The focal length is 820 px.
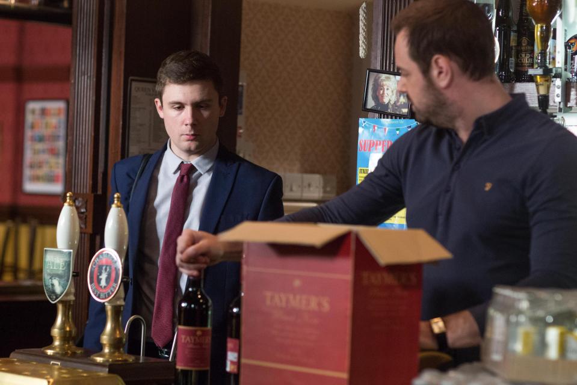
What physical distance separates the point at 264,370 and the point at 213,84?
1.52 meters

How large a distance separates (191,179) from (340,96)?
5.31 meters

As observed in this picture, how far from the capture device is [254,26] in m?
7.29

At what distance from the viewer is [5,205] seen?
7.06 metres

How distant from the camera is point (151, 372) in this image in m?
2.04

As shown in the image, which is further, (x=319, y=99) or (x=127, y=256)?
(x=319, y=99)

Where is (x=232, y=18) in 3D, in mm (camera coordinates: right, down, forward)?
(-300, -933, 4383)

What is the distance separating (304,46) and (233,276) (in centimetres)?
527

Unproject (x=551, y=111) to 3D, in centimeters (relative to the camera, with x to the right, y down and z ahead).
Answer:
(99, -30, 307)

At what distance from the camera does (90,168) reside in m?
4.26

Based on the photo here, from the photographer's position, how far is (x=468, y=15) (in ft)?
5.86

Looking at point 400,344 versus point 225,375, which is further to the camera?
point 225,375

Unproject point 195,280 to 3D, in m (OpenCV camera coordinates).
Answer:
(-0.20, 0.19, 1.79)

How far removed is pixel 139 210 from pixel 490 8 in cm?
148

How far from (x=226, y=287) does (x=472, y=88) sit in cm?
113

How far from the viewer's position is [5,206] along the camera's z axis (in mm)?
7062

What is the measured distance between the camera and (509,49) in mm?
3180

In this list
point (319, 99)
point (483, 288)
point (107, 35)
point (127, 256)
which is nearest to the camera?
point (483, 288)

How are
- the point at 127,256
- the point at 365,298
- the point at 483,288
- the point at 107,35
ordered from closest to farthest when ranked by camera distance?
the point at 365,298 → the point at 483,288 → the point at 127,256 → the point at 107,35

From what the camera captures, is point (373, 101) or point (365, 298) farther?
point (373, 101)

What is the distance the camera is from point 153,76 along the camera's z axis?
4309mm

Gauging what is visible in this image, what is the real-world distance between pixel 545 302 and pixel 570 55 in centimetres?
211

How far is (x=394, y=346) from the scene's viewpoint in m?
1.39
